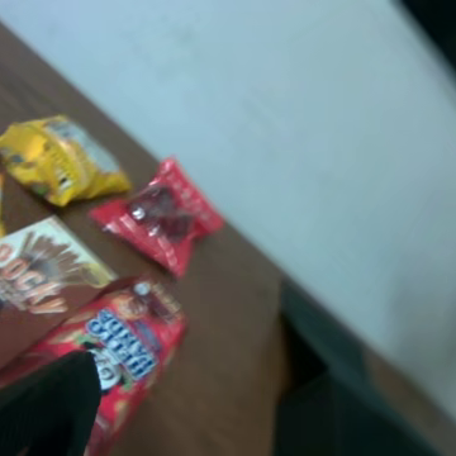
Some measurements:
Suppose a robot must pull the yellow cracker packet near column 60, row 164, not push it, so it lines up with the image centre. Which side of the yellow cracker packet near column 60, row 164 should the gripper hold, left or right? right
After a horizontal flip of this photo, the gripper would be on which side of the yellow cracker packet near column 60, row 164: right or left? left
